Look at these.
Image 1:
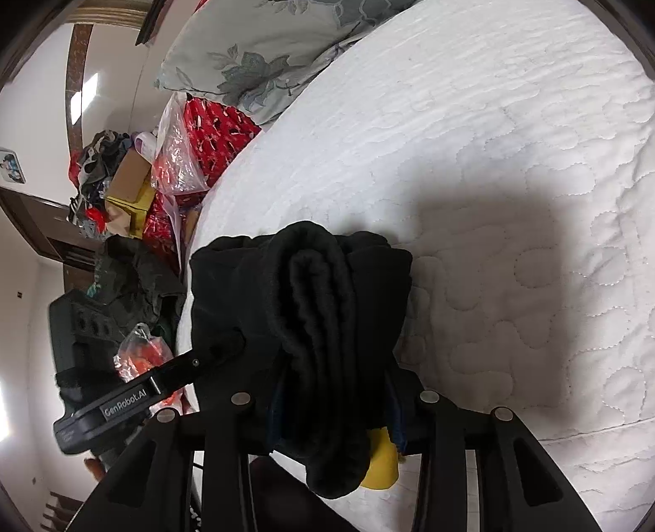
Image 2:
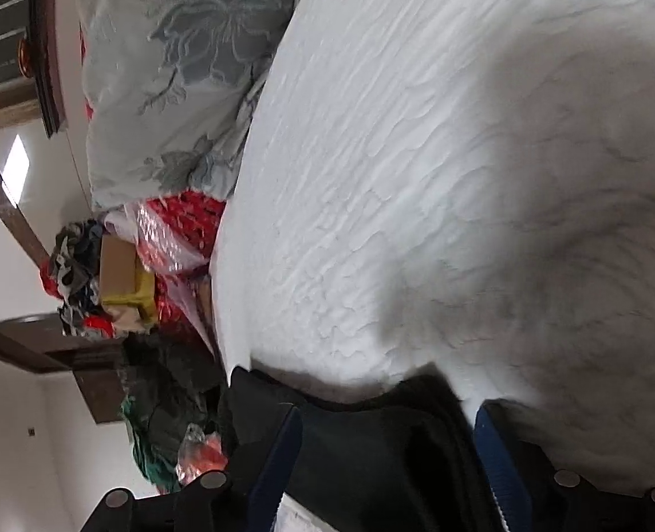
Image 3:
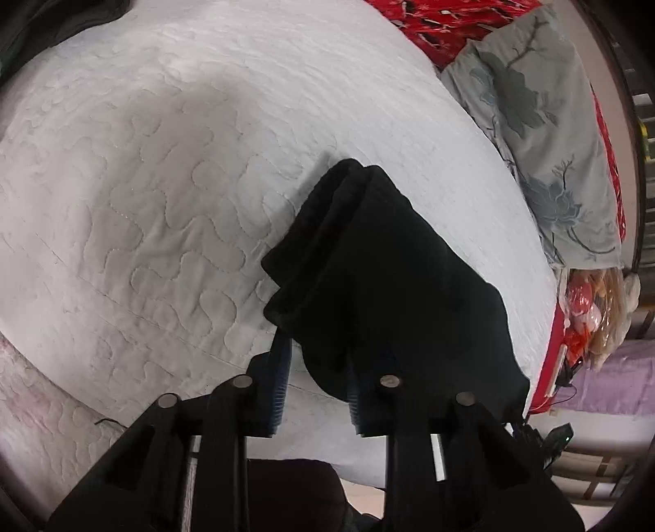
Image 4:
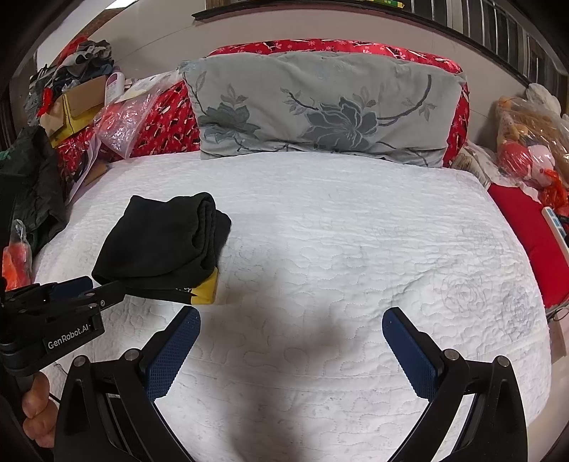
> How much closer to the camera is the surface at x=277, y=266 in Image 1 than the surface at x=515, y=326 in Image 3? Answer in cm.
19.0cm
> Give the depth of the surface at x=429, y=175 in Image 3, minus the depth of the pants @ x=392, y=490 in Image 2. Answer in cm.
6.9cm
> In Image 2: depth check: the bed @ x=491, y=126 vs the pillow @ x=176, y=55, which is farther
The pillow
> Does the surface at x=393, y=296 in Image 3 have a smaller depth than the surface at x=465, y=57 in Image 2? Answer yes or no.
No
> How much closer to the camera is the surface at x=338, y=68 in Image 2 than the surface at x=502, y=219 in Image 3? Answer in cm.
10.0cm
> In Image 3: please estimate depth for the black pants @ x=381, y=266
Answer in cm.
About 13.6cm
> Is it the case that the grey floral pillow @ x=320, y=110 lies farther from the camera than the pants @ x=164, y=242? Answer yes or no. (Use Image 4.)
Yes
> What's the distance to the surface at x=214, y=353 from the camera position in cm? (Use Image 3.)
About 11.0cm
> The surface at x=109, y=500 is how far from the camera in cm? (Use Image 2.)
About 6.1cm
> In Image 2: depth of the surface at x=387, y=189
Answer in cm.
About 14.1cm
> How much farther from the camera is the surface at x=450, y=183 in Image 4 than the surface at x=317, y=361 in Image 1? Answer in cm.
29.3cm
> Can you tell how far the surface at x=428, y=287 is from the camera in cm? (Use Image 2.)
About 11.8cm
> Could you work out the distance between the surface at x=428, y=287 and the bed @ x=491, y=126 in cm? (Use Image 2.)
About 5.9cm
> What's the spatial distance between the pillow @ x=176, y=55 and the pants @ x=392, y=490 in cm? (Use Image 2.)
About 41.6cm
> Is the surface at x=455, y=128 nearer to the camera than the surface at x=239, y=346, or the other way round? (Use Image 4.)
The surface at x=239, y=346
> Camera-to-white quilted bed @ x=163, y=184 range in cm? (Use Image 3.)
About 10.0cm
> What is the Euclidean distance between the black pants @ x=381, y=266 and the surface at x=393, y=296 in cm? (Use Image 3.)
About 2.0cm
